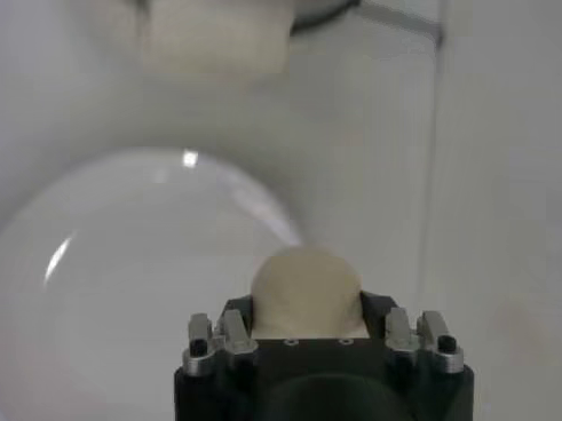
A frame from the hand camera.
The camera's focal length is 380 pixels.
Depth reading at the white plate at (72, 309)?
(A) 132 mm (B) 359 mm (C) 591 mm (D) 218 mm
B

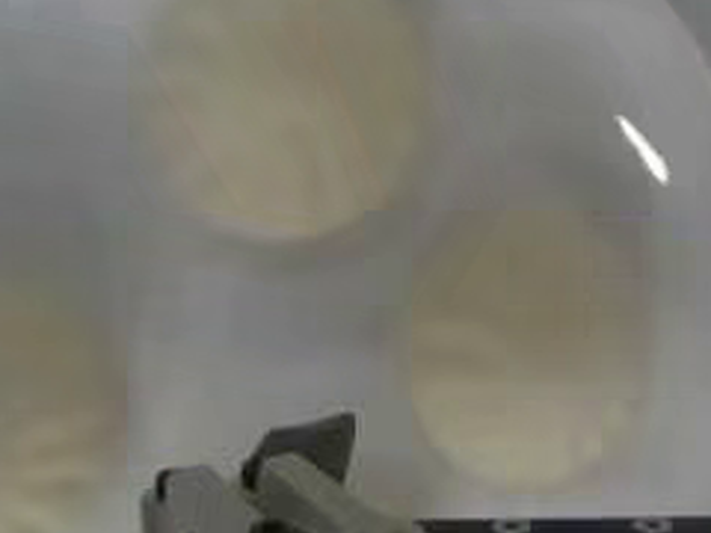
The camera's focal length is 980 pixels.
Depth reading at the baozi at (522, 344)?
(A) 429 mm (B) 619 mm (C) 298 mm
C

